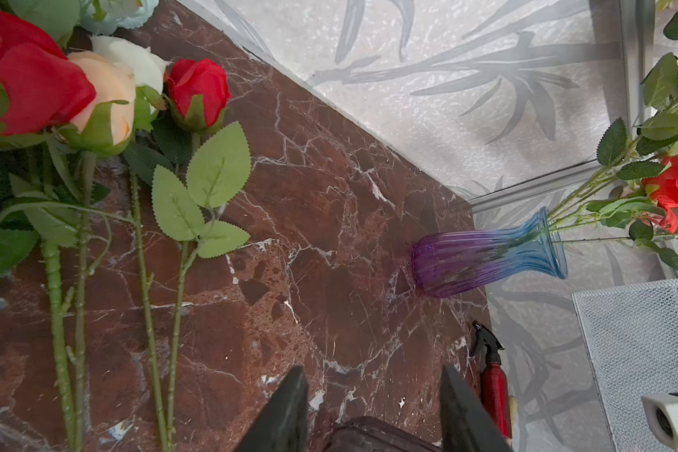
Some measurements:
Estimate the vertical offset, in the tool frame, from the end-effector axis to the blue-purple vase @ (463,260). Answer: down 21.3 centimeters
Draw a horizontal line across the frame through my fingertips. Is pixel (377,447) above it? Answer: no
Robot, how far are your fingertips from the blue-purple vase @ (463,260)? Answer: 43.6 centimeters
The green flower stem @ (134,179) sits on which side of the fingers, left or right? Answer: left
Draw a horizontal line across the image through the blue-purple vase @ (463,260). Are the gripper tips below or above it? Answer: below
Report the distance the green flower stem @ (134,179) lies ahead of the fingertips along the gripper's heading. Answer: 16.8 centimeters
